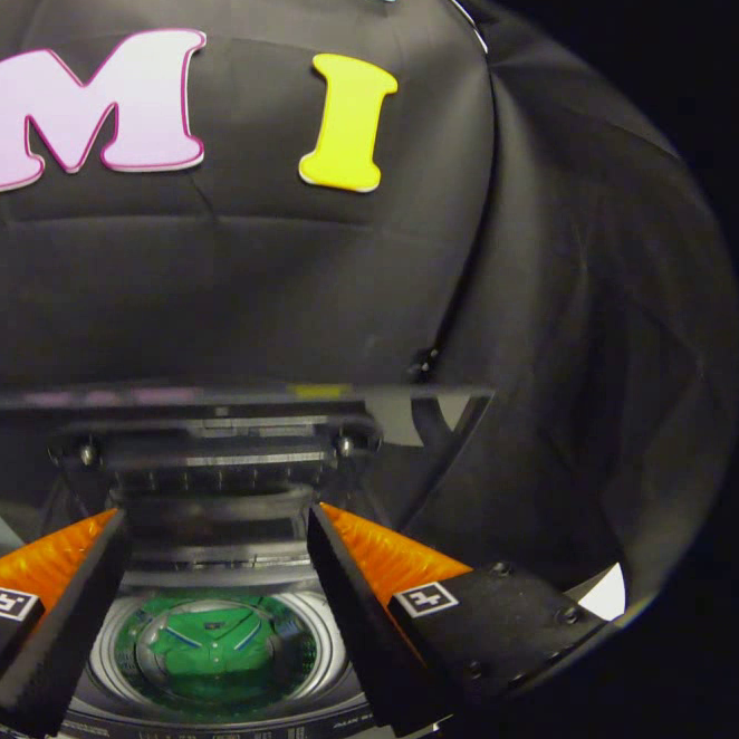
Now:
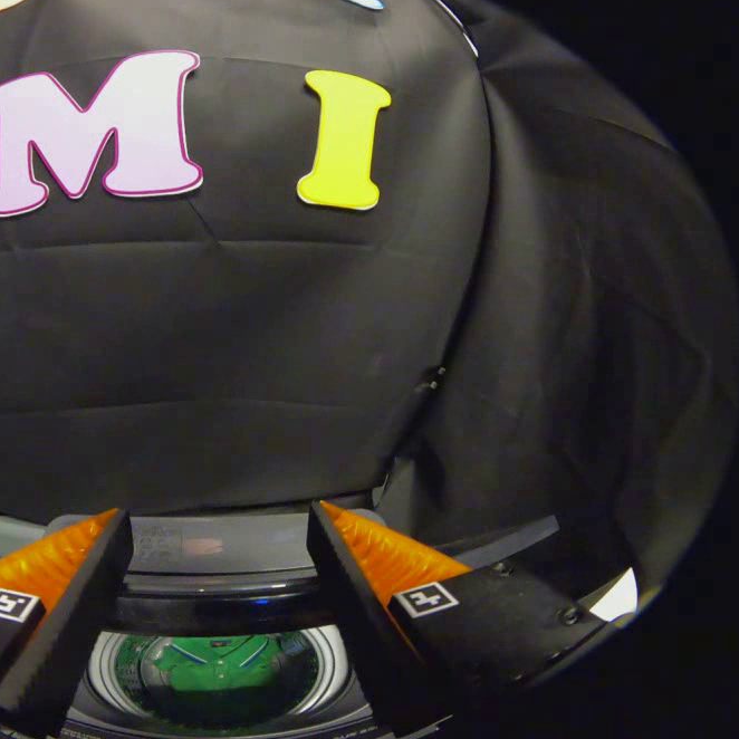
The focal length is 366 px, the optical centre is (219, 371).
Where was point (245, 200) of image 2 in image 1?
[245, 176]
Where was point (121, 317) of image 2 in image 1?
[115, 293]
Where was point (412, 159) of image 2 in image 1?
[415, 144]
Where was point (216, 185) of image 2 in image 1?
[216, 161]
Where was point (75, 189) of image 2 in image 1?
[72, 163]
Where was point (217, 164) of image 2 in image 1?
[218, 140]
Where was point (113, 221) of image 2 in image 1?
[110, 195]
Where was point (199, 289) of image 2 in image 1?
[195, 266]
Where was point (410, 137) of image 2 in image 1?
[414, 124]
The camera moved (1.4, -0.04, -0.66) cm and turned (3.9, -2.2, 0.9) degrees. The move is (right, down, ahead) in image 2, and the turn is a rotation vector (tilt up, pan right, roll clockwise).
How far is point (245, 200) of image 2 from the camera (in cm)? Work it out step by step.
Match in image 1: (245, 176)
Lens distortion: too large to triangulate
Estimated depth ≈ 49.5 cm
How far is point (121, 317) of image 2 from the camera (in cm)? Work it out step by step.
Match in image 1: (115, 293)
Lens distortion: too large to triangulate
Estimated depth ≈ 57.9 cm
